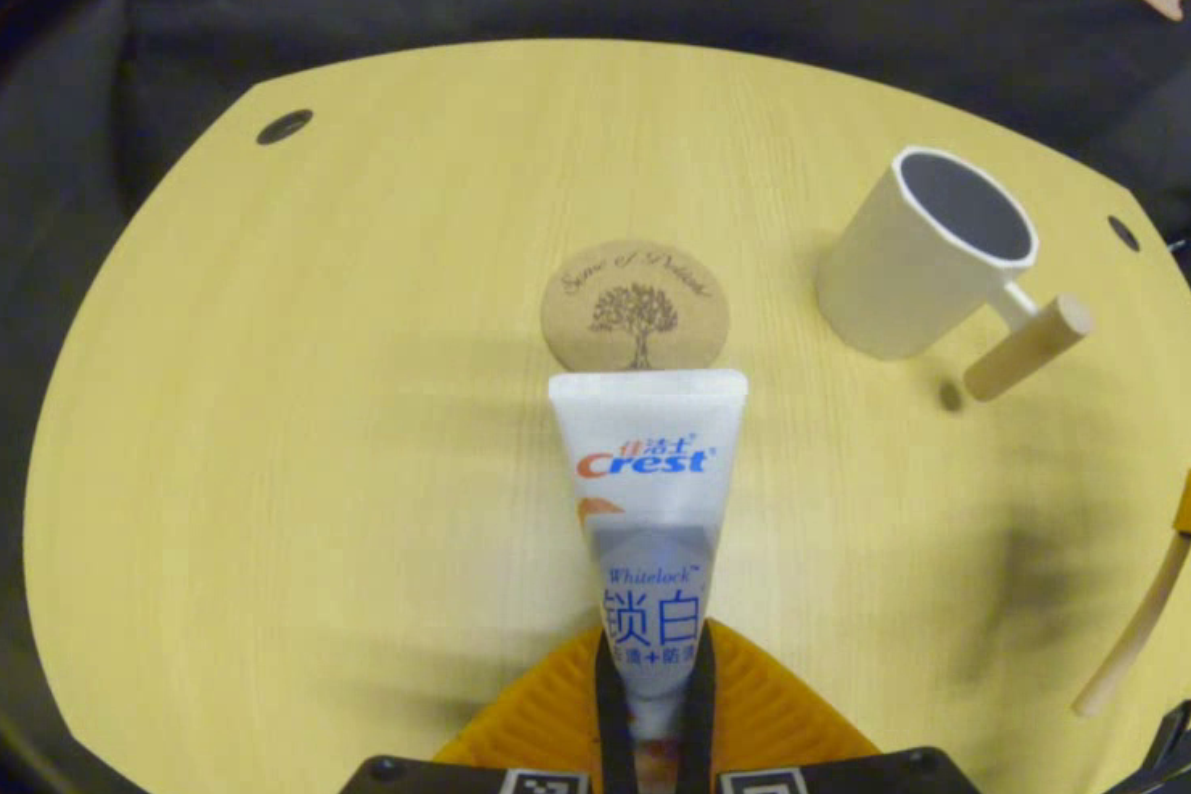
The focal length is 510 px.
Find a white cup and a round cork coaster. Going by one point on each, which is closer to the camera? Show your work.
White cup: pixel (934, 252), depth ≈ 18.6 cm
Round cork coaster: pixel (633, 313), depth ≈ 26.9 cm
Compare the depths: 18.6 < 26.9
Answer: white cup
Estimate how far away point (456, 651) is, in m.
0.194
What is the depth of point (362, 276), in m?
0.272
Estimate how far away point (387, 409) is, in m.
0.238
